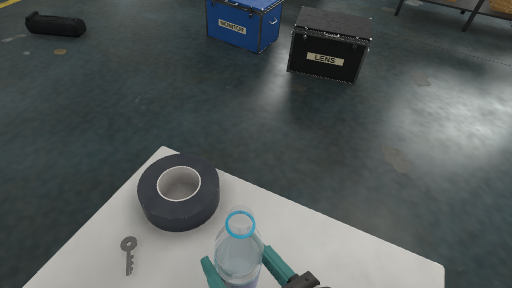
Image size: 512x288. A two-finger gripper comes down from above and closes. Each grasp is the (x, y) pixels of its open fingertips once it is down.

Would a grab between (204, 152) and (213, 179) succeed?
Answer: No

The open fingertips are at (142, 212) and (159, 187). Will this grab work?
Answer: No

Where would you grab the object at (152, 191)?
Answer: [[134, 203], [167, 195]]

